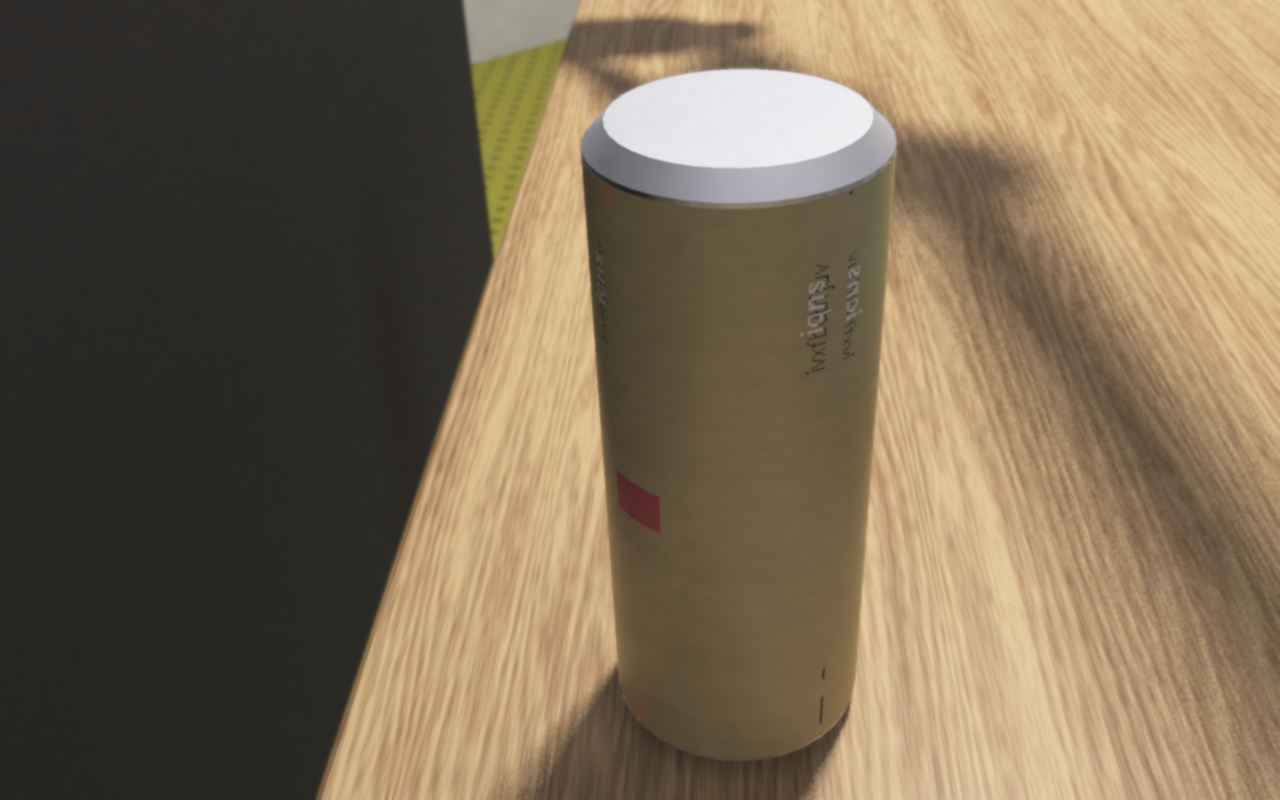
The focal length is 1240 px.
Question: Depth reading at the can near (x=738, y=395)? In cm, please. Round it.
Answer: Approximately 21 cm

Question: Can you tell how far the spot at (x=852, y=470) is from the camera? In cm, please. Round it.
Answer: Approximately 23 cm

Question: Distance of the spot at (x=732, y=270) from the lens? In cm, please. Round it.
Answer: Approximately 19 cm

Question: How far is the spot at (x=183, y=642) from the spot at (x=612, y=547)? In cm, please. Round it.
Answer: Approximately 29 cm

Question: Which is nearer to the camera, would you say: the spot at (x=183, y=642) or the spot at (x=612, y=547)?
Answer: The spot at (x=612, y=547)

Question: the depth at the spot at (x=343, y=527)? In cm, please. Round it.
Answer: Approximately 68 cm

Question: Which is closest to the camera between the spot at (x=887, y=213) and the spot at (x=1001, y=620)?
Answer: The spot at (x=887, y=213)

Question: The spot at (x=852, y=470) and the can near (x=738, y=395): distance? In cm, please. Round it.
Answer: Approximately 3 cm

